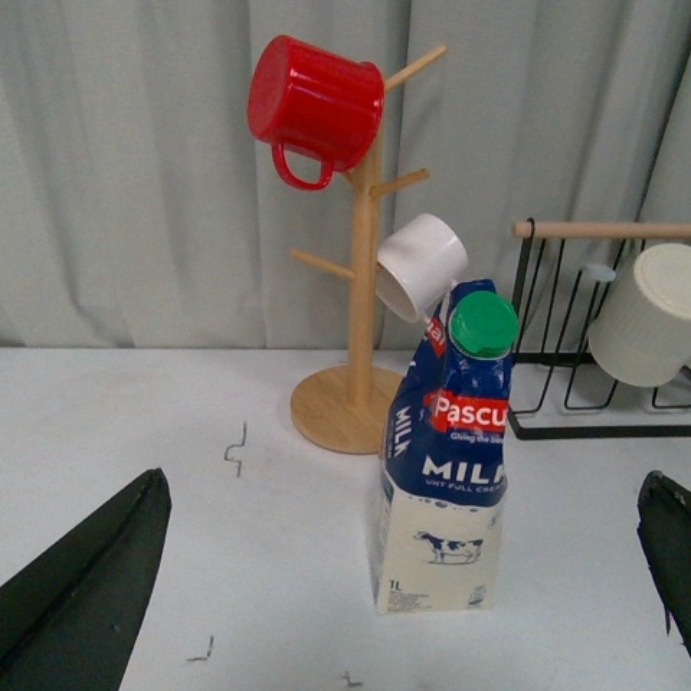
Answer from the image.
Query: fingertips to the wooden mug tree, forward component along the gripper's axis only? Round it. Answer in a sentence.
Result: The forward offset of the wooden mug tree from the gripper's fingertips along the approach axis is 35 cm.
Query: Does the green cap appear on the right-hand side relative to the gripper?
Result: Yes.
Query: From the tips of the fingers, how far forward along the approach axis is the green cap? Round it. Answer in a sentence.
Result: Depth-wise, along the approach, the green cap lies in front of the fingers by 16 cm.
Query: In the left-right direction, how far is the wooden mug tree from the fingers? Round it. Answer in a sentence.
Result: The lateral shift required before the jaws line up with the wooden mug tree is 1 cm to the left.
